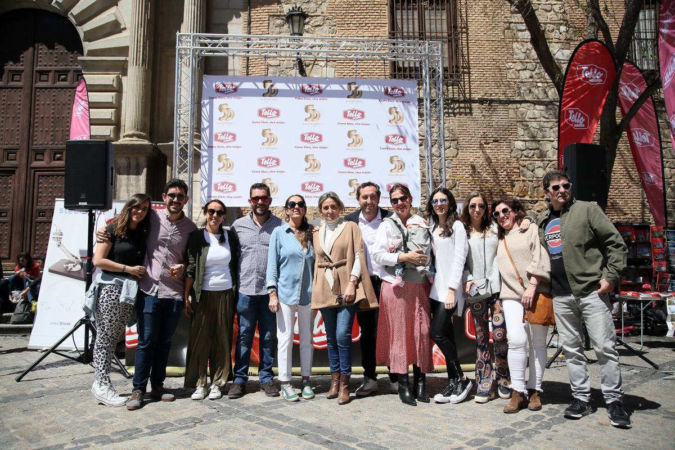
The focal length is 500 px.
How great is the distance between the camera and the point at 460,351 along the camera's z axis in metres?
6.06

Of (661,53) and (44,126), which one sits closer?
(661,53)

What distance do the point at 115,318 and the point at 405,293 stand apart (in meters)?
2.68

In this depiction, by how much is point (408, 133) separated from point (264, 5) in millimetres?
6730

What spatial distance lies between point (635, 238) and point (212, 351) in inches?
465

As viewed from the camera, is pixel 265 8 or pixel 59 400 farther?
pixel 265 8

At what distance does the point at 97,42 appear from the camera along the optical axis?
12227 mm

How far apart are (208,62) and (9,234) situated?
6354 mm

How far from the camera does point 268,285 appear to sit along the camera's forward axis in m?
4.90

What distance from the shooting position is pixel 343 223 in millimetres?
4988

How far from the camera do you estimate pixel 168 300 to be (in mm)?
4793

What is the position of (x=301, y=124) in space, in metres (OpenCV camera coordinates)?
(-0.63, -1.76, 8.86)

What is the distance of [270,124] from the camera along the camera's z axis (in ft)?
28.7

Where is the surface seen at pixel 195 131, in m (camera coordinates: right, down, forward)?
(-3.32, -2.18, 11.82)

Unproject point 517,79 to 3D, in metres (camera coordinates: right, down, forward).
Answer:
(4.87, -3.95, 13.67)

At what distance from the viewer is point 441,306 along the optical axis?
4.65 m

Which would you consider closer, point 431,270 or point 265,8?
point 431,270

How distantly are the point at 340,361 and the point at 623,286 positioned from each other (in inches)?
407

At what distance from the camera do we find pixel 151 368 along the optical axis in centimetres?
483

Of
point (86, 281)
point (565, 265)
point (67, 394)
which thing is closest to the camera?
point (565, 265)

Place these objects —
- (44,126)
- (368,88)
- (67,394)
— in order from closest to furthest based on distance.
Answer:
(67,394) < (368,88) < (44,126)

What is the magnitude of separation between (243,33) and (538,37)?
7385 millimetres

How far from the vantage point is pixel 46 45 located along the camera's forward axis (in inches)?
505
